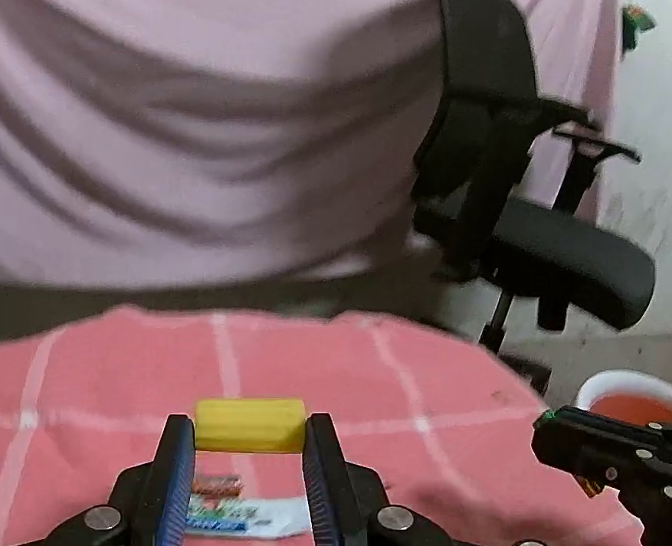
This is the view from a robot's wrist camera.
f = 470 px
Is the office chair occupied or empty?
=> Empty
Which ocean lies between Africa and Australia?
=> The Indian Ocean
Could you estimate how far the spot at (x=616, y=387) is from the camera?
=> 0.386 metres
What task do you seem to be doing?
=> Picking up a yellow block
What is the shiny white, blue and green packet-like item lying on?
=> The pink checked cloth
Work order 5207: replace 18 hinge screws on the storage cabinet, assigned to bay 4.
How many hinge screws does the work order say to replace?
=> 18
